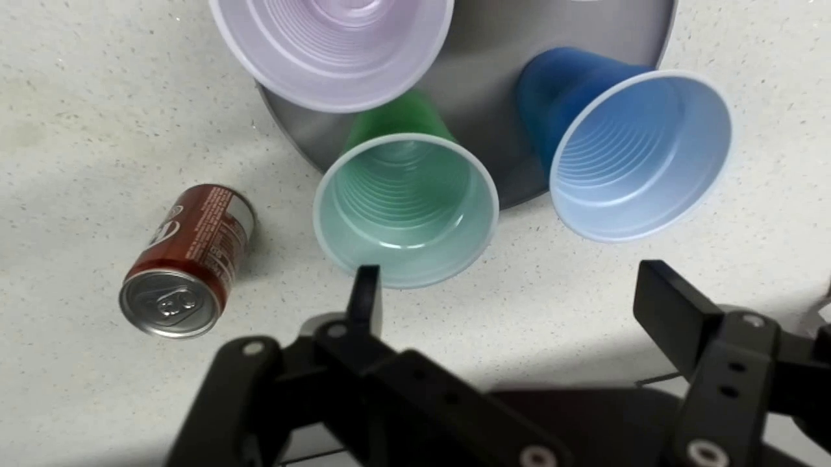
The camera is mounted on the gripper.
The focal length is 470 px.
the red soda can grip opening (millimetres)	57
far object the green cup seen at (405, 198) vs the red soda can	green cup
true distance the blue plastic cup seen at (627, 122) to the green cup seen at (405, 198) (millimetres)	143
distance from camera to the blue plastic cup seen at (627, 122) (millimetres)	284
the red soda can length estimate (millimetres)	111
